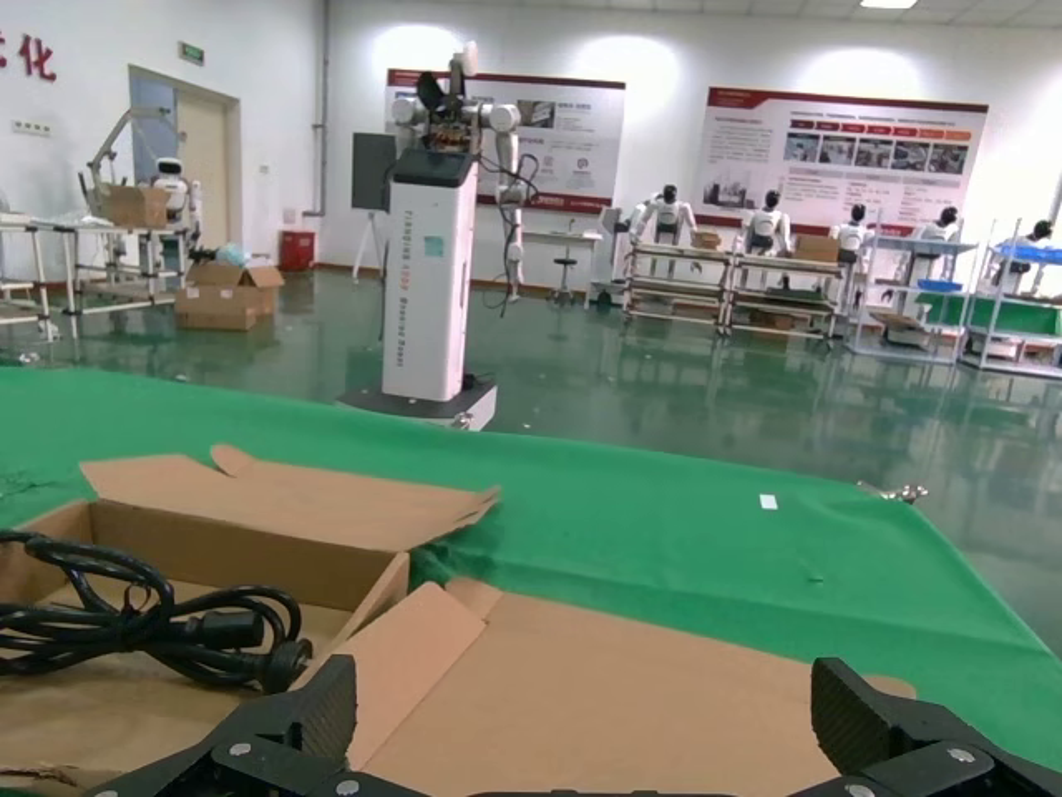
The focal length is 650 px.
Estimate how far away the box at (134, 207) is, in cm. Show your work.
True size ≈ 28.9 cm
Opposite edges: (133, 225), (136, 186)
Size in pixels = √((136 − 133)² + (225 − 186)²) = 39 px
Depth = focal length × true size ÷ size in pixels = 650 × 28.9 ÷ 39 = 481.7 cm
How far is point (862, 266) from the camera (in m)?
5.624
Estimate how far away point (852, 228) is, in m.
5.571
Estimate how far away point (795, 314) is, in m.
5.831
